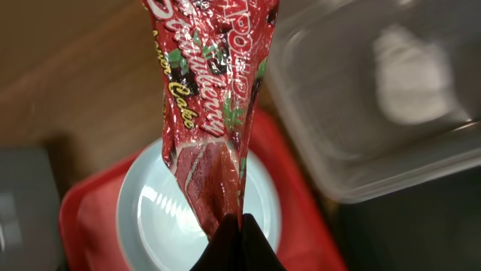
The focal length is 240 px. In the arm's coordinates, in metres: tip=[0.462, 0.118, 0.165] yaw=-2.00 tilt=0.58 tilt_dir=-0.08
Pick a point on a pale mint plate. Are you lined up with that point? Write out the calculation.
Pale mint plate: pixel (162, 239)
Where the gripper would land: (273, 186)
Gap right in the picture: about -0.129 m
Gap up in the picture: about -0.064 m
Picture right, in the arm's axes = (cos(yaw), sin(yaw)) = (cos(-2.00), sin(-2.00)) = (-0.416, -0.909)
Picture up, in the arm's axes = (-sin(yaw), cos(yaw)) = (0.909, -0.416)
Move = gap right * picture right + gap up * picture up = -0.129 * (-0.416, -0.909) + (-0.064) * (0.909, -0.416) = (-0.005, 0.144) m
Target = tip + move = (0.462, 0.118) + (-0.005, 0.144) = (0.457, 0.262) m
Distance to move = sqrt((-0.005)^2 + 0.144^2) = 0.144 m
Lined up (within 0.02 m)? 0.144 >= 0.02, so no
